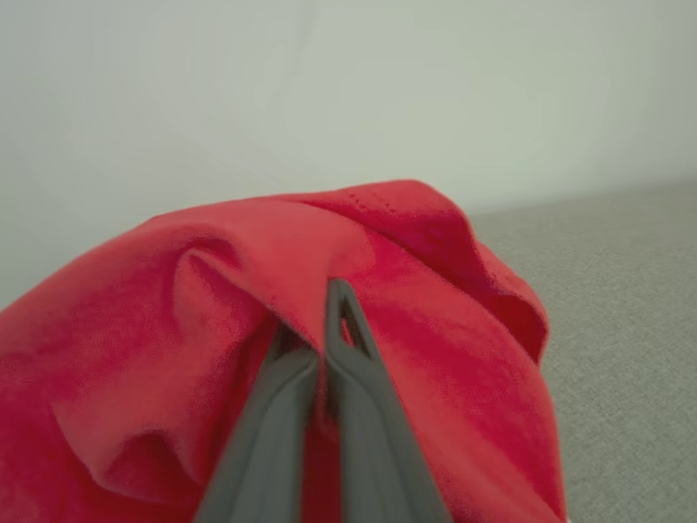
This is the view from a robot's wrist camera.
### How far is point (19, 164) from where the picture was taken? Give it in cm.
approximately 29.8 cm

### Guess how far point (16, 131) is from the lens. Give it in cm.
approximately 28.8 cm

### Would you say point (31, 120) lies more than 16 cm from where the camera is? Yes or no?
yes

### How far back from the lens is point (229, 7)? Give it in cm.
approximately 30.9 cm

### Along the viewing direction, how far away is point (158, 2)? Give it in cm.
approximately 28.9 cm

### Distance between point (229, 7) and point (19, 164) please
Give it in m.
approximately 0.192 m

